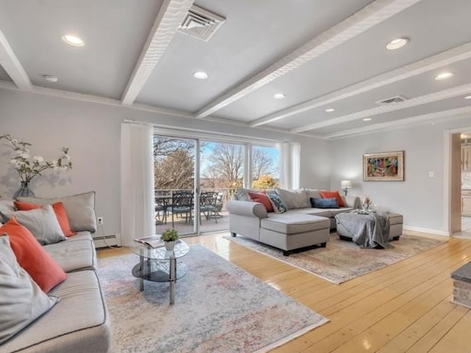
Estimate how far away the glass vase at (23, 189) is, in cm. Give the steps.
Edge pixels: (13, 195), (35, 195)
True size ≈ 28.4 cm
Size in the image = 35 - 13 = 22 px
Focal length ≈ 250 px
Depth = focal length * true size / size in the image = 250 * 28.4 / 22 = 322.7 cm
